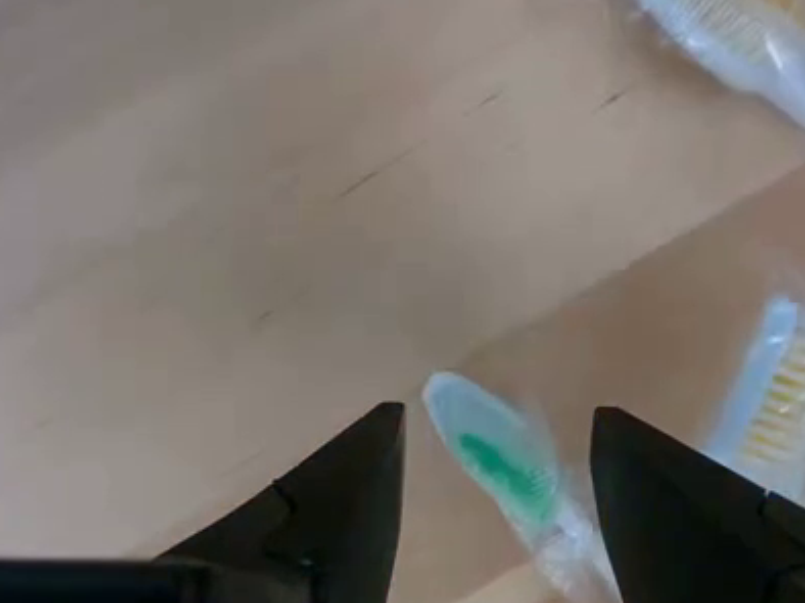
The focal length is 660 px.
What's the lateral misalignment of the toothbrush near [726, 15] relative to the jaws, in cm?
4.3 cm to the right.
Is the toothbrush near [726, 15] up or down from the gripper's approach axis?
Up.
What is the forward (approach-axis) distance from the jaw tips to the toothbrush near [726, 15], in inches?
Around 1.4 in.
